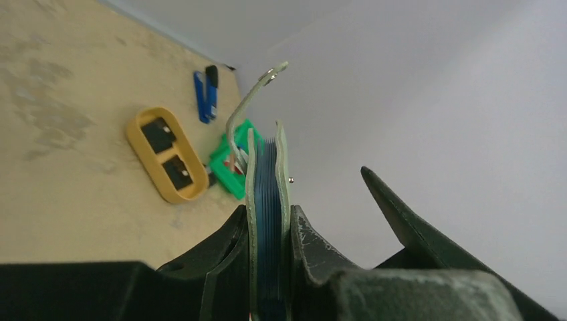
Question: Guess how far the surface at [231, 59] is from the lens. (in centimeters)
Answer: 91.7 centimeters.

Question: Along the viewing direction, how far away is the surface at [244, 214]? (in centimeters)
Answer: Roughly 12.2 centimeters from the viewpoint.

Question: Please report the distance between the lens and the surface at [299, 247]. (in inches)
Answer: Approximately 3.5 inches.

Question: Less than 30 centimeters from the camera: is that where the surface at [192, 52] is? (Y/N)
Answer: N.

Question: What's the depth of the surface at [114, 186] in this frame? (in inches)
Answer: 18.3 inches, roughly.

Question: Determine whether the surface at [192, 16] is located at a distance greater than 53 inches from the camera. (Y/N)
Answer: N.

